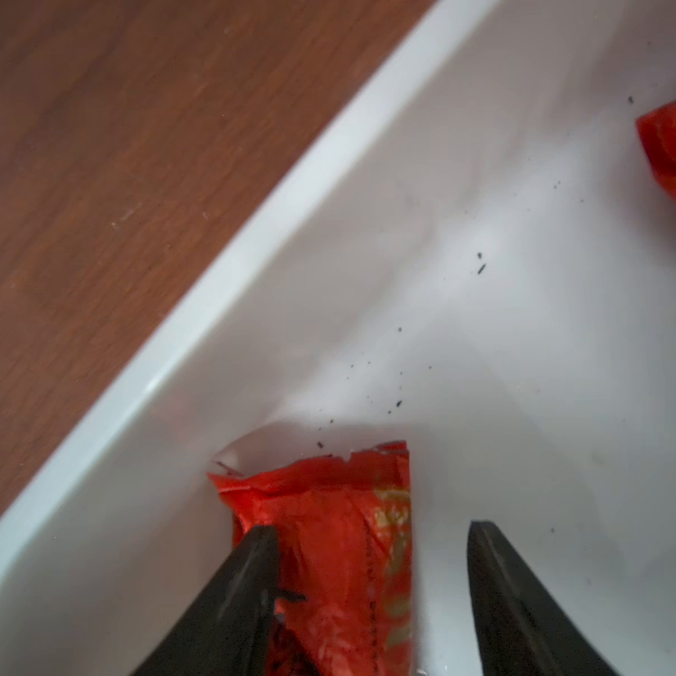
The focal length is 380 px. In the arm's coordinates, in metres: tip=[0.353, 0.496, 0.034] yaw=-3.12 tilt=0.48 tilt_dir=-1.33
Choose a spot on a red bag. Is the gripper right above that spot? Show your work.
Red bag: at (339, 508)
Where the gripper would land: (381, 550)
Error right in the image ~ -0.011 m
Error up in the image ~ 0.010 m
Image right, in the arm's axes = (cos(yaw), sin(yaw)) = (cos(-3.12), sin(-3.12)) = (-1.000, -0.022)
Image up, in the arm's axes = (-sin(yaw), cos(yaw)) = (0.022, -1.000)
Move = error right * image right + error up * image up = -0.011 * (-1.000, -0.022) + 0.010 * (0.022, -1.000) = (0.011, -0.010) m
Target = tip + move = (0.353, 0.496) + (0.011, -0.010) = (0.364, 0.486) m
Length of the move = sqrt(0.011**2 + (-0.010)**2) = 0.015 m
Lined up (within 0.02 m)? 0.015 < 0.02, so yes
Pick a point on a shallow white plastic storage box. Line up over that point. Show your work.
Shallow white plastic storage box: at (670, 409)
Where the gripper would land: (381, 550)
Error right in the image ~ 0.075 m
Error up in the image ~ 0.033 m
Image right, in the arm's axes = (cos(yaw), sin(yaw)) = (cos(-3.12), sin(-3.12)) = (-1.000, -0.022)
Image up, in the arm's axes = (-sin(yaw), cos(yaw)) = (0.022, -1.000)
Move = error right * image right + error up * image up = 0.075 * (-1.000, -0.022) + 0.033 * (0.022, -1.000) = (-0.074, -0.035) m
Target = tip + move = (0.353, 0.496) + (-0.074, -0.035) = (0.279, 0.461) m
Length of the move = sqrt((-0.074)**2 + (-0.035)**2) = 0.082 m
Lined up before moving (within 0.02 m)? 0.082 >= 0.02, so no
